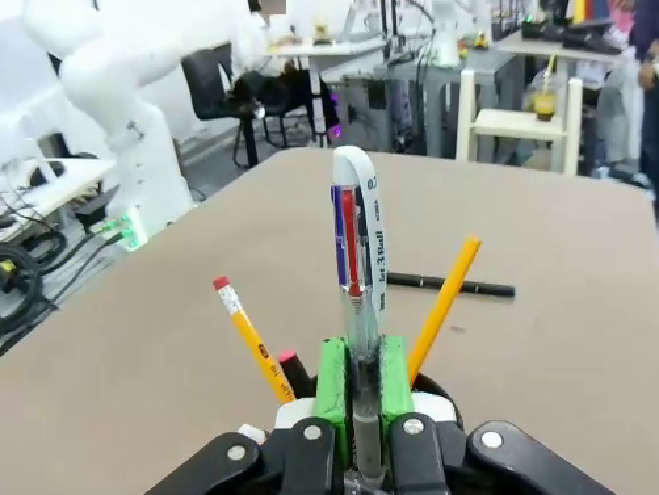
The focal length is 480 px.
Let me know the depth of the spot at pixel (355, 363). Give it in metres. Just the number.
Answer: 0.134
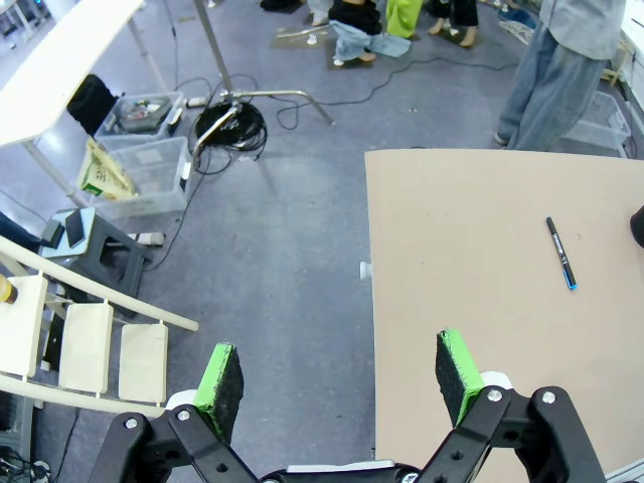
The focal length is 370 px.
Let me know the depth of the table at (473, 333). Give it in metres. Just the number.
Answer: 0.476
